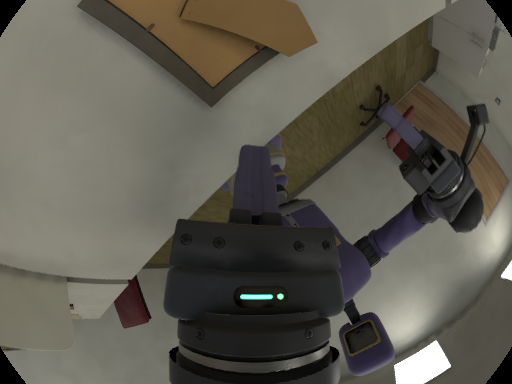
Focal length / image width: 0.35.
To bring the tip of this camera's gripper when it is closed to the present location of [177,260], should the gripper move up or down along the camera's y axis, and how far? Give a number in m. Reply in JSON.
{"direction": "down", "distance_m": 0.052}

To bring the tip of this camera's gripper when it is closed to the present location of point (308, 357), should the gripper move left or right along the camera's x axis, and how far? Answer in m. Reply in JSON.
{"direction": "right", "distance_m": 0.017}

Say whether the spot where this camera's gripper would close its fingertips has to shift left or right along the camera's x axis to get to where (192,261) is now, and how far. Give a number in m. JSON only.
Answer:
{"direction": "left", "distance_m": 0.022}

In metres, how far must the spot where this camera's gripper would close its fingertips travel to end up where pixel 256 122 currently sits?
0.141

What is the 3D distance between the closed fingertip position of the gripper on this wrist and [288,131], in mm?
1383

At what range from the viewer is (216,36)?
12.2cm

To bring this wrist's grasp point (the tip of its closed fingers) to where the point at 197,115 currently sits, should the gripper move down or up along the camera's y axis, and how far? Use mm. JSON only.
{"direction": "up", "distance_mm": 65}

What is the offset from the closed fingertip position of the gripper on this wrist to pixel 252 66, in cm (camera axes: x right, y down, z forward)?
(-0.2, -10.9, 3.5)

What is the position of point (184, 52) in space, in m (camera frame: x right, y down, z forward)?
(-0.066, -0.129, 0.122)

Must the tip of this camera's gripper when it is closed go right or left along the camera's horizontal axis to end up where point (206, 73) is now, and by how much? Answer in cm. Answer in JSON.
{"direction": "left", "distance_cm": 4.9}

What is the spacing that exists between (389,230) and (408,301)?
6.442 feet

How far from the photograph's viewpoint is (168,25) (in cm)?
9.4

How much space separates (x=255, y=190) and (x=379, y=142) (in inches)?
95.45

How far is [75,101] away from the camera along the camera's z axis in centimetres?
9.9

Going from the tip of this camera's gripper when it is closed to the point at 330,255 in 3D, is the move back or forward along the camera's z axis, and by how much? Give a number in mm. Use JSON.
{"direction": "back", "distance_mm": 60}

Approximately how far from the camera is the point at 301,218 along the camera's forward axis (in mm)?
492

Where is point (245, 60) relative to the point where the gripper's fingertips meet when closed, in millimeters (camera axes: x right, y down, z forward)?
(-10, -112, 28)

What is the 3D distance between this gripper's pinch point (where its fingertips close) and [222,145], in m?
0.141

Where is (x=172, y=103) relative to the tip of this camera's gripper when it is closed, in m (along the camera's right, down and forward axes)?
(-0.091, -0.071, 0.041)

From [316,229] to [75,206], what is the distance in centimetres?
33.1
